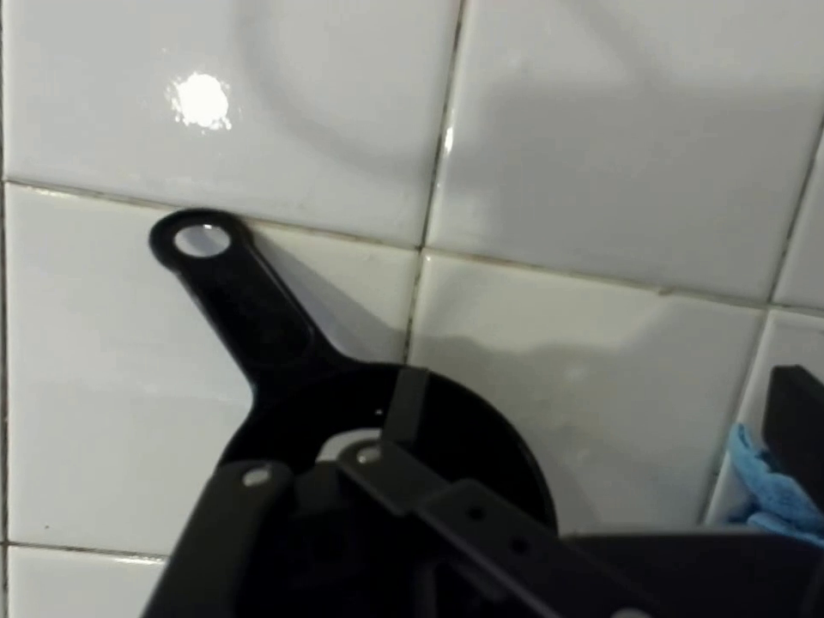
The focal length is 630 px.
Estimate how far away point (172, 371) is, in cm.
18.3
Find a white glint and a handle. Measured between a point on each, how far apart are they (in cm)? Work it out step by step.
White glint: at (199, 93), depth ≈ 16.4 cm
Handle: at (279, 346), depth ≈ 16.8 cm
Difference across the image ≈ 6.9 cm
Depth difference = 16.8 - 16.4 = 0.4 cm
Distance = √(difference across the image² + depth difference²) = √(6.9² + 0.4²) = 6.9 cm
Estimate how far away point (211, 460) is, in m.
0.19
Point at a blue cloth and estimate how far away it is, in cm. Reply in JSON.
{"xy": [778, 509], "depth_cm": 18.7}
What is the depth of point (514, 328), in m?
0.19
